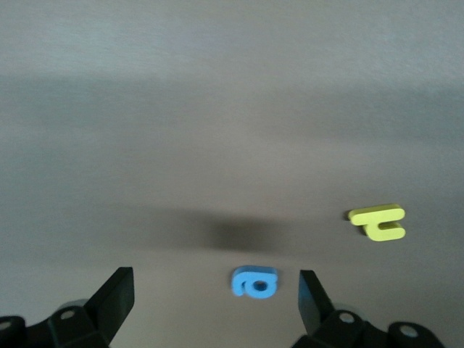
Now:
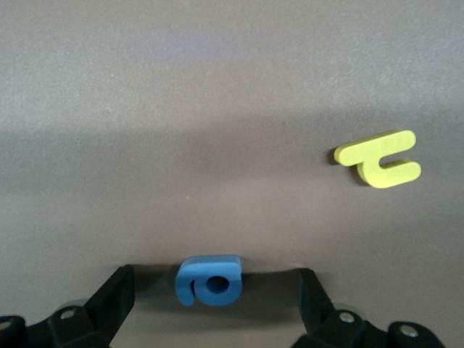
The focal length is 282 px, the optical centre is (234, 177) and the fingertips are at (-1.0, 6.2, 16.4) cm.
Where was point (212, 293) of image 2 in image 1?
[256, 290]
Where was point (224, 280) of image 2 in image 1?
[265, 283]
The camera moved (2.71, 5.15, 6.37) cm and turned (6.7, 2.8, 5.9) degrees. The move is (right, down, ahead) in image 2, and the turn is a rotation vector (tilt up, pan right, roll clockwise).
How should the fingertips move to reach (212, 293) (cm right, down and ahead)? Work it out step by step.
Match in image 1: (256, 290)
Lens distortion: small
Corrected for the turn = (256, 290) rotated by (-6.7, -2.8, -5.9) degrees = (257, 327)
Shift in x = 257 - 212 = 45 px
Pixels from centre = 257 - 234 = 23 px
Depth = (focal length × move right - pixels from centre × move ahead) / shift = (282 × 2.71 - 23 × 6.37) / 45 = (764.22 - 146.51) / 45 = 617.71 / 45 = 13.7 cm
Right of the camera = (x - centre x) × depth / focal length = (212 - 234) × 13.7 / 282 = -1.1 cm
Down from the camera = (y - centre y) × depth / focal length = (293 - 177) × 13.7 / 282 = 5.6 cm
From the fingertips = (right, down, depth) - fingertips = (-1.1, 5.6, 13.7) - (-1.0, 6.2, 16.4) = (-0.1, -0.6, -2.7) cm
Between the fingers? maybe
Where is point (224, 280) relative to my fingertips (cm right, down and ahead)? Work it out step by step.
Match in image 1: (265, 283)
Lens distortion: small
Corrected for the turn = (265, 283) rotated by (-6.7, -2.8, -5.9) degrees = (265, 319)
Shift in x = 265 - 224 = 41 px
Pixels from centre = 265 - 234 = 31 px
Depth = (focal length × move right - pixels from centre × move ahead) / shift = (282 × 2.71 - 31 × 6.37) / 41 = (764.22 - 197.47) / 41 = 566.75 / 41 = 13.8 cm
Right of the camera = (x - centre x) × depth / focal length = (224 - 234) × 13.8 / 282 = -0.5 cm
Down from the camera = (y - centre y) × depth / focal length = (280 - 177) × 13.8 / 282 = 5.0 cm
From the fingertips = (right, down, depth) - fingertips = (-0.5, 5.0, 13.8) - (-1.0, 6.2, 16.4) = (0.5, -1.2, -2.6) cm
Between the fingers? maybe
